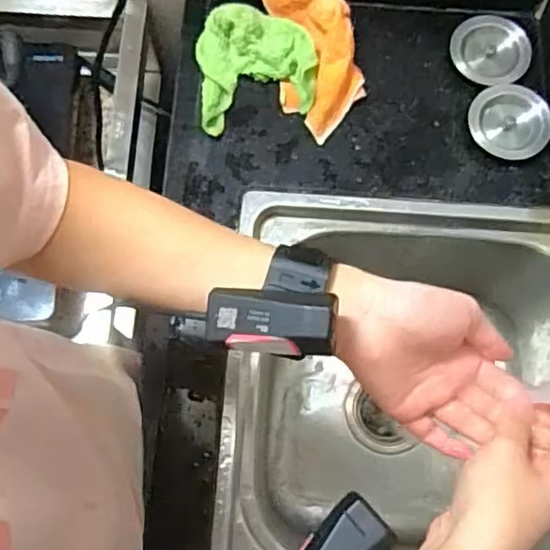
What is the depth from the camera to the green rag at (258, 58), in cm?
64.9
